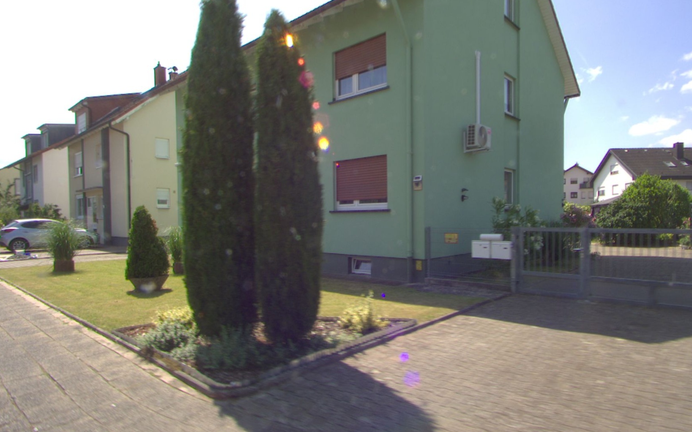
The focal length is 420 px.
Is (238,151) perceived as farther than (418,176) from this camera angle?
No

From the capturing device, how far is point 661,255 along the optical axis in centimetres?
1508

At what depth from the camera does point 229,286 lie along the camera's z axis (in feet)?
13.9

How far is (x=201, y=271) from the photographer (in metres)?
4.22

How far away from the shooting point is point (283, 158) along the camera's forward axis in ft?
13.6

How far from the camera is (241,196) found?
4.42 metres

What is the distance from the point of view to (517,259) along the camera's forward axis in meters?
7.59

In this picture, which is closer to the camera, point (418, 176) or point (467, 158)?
point (418, 176)

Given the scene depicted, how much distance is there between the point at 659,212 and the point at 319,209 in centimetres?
2189

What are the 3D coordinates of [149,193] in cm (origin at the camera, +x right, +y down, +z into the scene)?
(-1071, -119, 2300)

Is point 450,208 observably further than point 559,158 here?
No

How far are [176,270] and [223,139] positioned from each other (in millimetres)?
8215

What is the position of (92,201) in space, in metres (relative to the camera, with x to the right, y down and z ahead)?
(-15.19, -0.84, 25.36)

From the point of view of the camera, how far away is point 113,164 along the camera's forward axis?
23.4 meters

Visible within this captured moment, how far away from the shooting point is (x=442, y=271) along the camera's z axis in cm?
943

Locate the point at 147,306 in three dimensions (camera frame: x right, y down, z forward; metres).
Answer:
(-3.27, 1.43, 6.88)

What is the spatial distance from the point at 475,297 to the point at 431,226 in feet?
7.14

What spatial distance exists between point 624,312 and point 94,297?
8905 mm

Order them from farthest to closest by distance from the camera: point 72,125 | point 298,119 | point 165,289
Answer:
1. point 72,125
2. point 165,289
3. point 298,119

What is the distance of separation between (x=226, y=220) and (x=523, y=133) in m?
11.5

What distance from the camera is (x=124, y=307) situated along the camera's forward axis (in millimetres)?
6889

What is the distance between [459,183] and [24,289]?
9.72 meters

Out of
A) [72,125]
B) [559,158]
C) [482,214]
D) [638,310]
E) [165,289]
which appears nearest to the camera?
[638,310]
